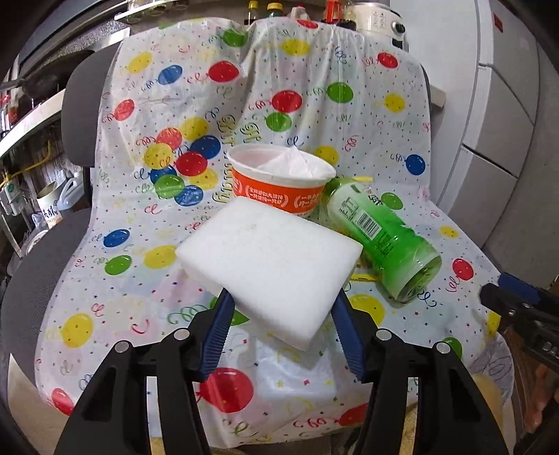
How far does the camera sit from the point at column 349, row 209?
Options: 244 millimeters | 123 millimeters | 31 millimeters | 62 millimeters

244 millimeters

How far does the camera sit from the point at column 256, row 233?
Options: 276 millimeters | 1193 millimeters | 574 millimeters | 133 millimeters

133 millimeters

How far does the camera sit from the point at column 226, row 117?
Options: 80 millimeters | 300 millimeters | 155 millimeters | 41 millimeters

300 millimeters

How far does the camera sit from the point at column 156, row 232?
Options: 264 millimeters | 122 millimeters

264 millimeters

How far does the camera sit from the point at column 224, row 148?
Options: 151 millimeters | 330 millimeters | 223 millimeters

330 millimeters

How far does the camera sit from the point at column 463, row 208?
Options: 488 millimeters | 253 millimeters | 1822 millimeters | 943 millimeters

488 millimeters

